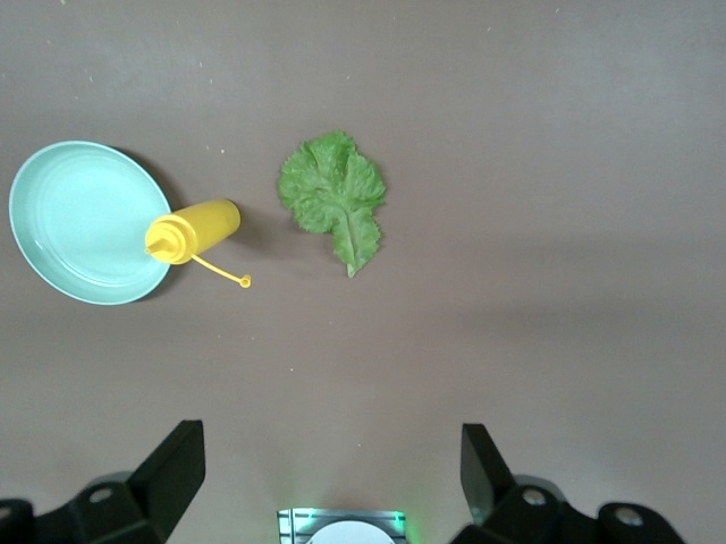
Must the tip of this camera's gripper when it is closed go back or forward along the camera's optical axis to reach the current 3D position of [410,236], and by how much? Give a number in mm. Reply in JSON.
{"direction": "forward", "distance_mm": 374}

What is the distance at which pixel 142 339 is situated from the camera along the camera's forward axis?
1.937 feet

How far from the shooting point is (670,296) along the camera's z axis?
548 mm

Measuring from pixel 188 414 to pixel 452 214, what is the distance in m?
0.457

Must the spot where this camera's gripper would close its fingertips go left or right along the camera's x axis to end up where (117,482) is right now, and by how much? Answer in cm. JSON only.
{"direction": "left", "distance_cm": 5.2}

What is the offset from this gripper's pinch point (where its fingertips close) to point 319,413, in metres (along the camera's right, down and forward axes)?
(-0.054, 0.136, 0.451)

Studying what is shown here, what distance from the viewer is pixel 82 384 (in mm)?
614

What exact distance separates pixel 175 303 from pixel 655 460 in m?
0.701

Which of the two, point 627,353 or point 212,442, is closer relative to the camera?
point 627,353

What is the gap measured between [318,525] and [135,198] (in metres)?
0.541

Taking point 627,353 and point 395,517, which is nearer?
point 627,353

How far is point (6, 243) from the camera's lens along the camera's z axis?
0.557m

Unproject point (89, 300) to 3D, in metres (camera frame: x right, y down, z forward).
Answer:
(-0.349, 0.034, 0.549)

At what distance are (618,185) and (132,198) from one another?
58.1 centimetres

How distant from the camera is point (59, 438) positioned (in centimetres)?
64.0

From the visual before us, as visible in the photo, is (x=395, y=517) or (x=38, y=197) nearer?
(x=38, y=197)

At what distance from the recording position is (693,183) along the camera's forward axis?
50.8cm

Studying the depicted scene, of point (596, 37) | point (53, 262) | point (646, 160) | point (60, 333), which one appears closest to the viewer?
point (596, 37)

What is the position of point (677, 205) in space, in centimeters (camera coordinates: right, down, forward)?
(37.0, -8.1, 51.6)

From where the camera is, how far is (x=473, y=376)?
0.589 m

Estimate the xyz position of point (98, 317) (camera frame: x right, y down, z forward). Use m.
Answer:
(-0.358, 0.059, 0.583)

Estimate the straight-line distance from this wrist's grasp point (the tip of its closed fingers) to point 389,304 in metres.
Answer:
0.403

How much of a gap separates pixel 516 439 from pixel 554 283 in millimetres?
232

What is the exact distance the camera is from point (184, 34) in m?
0.480

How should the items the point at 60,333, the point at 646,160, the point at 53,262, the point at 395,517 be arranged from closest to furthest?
the point at 646,160 → the point at 53,262 → the point at 60,333 → the point at 395,517

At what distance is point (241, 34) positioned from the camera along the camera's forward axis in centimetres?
47.9

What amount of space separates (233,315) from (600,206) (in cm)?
47.7
